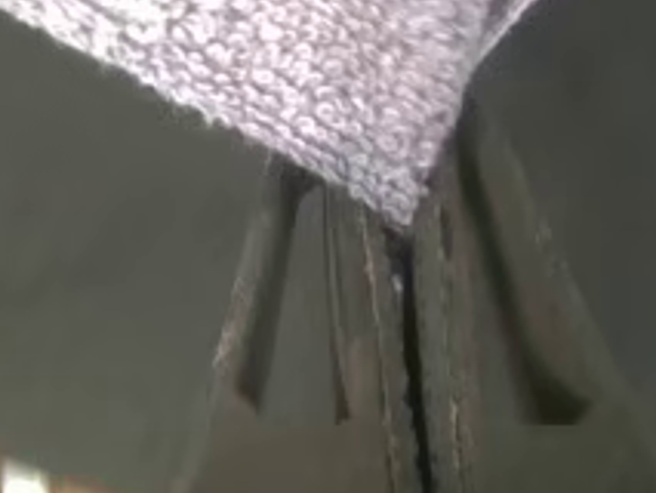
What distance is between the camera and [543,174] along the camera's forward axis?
19.3 cm

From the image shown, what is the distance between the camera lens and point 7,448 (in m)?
0.243

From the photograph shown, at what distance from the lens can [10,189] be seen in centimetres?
19.8

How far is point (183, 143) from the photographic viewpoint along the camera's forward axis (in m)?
0.192
